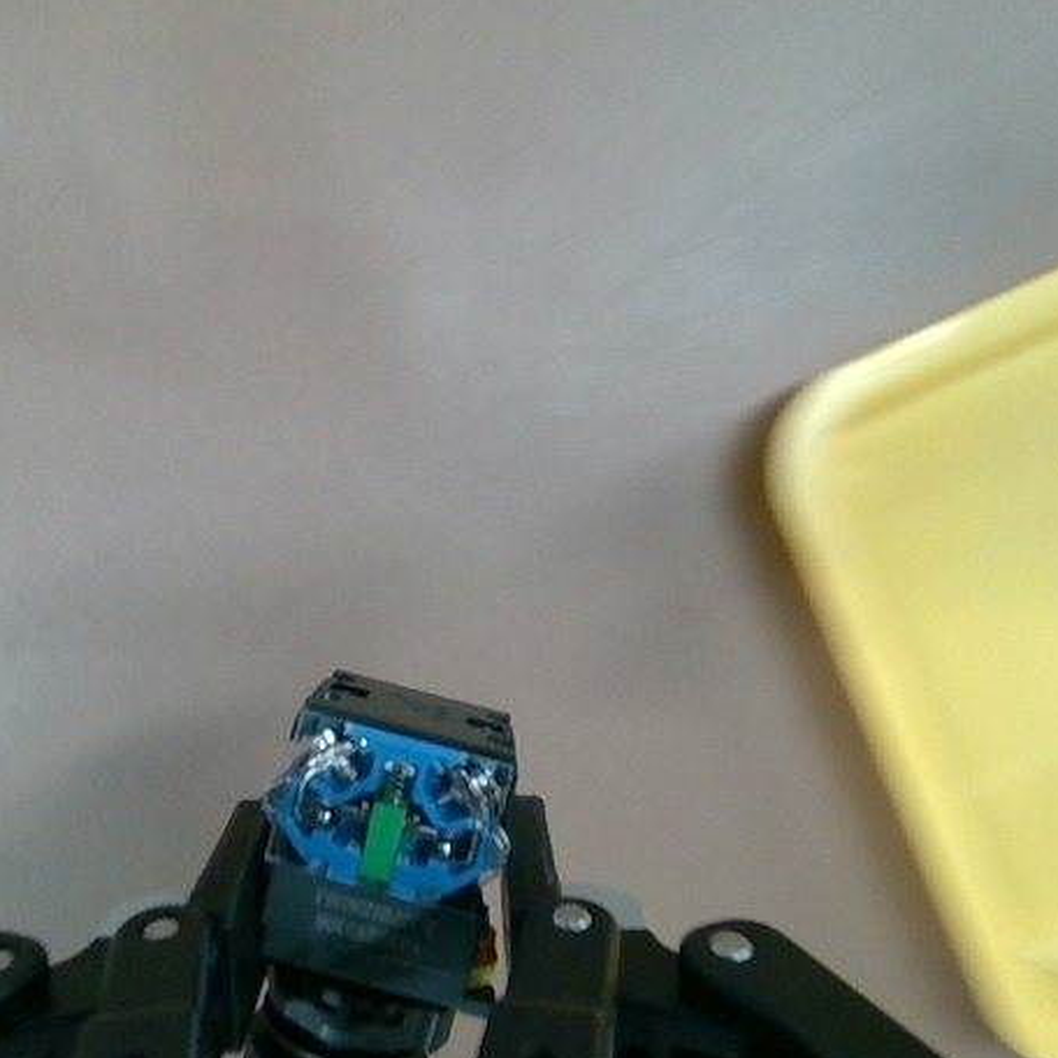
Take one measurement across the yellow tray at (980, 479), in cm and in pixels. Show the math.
Real size ≈ 23.2 cm
Edge pixels: (975, 309), (975, 994)
Apparent size = 994 - 309 = 685 px
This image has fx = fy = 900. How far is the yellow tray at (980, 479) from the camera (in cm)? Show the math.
Distance from the camera = focal length × real size / apparent size = 900 × 23.2 / 685 = 30.5 cm
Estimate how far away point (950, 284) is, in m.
0.314
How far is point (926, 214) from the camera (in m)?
0.312
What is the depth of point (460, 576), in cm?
31.7
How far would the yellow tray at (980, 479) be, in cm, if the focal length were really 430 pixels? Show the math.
Distance from the camera = focal length × real size / apparent size = 430 × 23.2 / 685 = 14.6 cm
